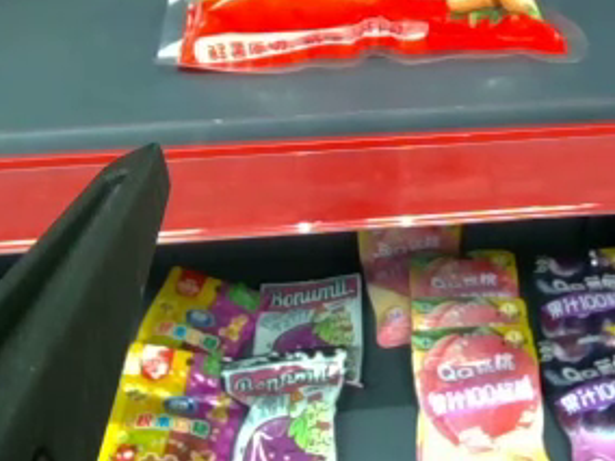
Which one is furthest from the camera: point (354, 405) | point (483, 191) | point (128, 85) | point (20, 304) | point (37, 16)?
point (354, 405)

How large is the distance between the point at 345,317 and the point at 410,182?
1.445 ft

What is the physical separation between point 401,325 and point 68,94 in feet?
1.504

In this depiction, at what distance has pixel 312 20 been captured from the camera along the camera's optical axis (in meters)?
0.320

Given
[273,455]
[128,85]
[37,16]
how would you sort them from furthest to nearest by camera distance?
[273,455] → [37,16] → [128,85]

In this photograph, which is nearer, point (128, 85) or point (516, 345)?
point (128, 85)

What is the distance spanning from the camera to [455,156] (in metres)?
0.294

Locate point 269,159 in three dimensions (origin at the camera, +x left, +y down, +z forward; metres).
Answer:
(0.015, -0.029, 0.295)

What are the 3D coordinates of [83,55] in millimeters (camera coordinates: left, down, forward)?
(104, -82, 348)

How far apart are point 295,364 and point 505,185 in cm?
40.7

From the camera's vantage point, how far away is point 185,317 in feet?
2.402

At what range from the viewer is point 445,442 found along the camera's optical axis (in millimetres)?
623

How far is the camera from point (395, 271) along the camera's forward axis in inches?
29.52

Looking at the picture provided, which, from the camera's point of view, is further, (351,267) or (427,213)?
(351,267)

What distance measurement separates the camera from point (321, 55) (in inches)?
12.82

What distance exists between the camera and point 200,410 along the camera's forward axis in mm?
671

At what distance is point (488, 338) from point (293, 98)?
1.386 ft

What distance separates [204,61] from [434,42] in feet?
0.343

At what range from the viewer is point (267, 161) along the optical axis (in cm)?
29.5

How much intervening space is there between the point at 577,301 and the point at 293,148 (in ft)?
1.657

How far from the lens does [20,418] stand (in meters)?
0.079

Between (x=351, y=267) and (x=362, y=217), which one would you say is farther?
(x=351, y=267)

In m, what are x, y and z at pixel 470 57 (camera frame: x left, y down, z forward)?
(-0.075, -0.080, 0.323)
